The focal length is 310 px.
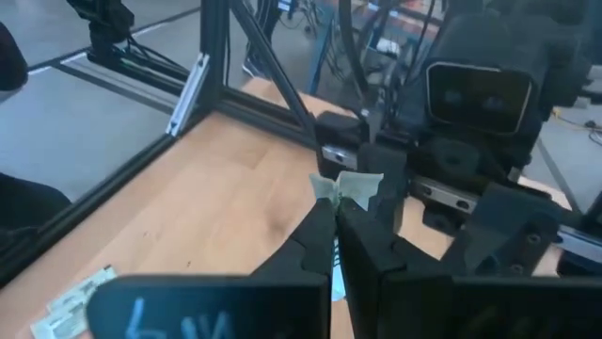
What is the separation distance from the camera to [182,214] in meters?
0.413

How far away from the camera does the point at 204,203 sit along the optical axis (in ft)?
1.427

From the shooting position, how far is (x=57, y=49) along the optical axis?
86.13 inches

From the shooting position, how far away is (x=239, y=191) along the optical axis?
1.531ft

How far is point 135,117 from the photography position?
6.012 ft

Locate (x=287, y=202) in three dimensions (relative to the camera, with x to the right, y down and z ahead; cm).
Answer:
(-1.8, 5.3, 47.2)

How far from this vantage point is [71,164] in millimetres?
1471

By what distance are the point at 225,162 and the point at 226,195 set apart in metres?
0.073

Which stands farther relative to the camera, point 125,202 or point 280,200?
point 280,200

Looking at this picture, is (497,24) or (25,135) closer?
(497,24)

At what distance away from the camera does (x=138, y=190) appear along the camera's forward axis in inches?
16.77

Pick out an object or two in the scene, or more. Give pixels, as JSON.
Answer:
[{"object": "sachet", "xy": [340, 192]}]

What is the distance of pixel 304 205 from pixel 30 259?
1.100 ft

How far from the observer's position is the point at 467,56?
14.2 cm

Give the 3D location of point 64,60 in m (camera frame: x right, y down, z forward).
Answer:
(-1.631, -0.747, 2.101)

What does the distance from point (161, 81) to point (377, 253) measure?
2.146ft

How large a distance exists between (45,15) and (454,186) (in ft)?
11.349

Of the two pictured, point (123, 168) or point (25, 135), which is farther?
point (25, 135)
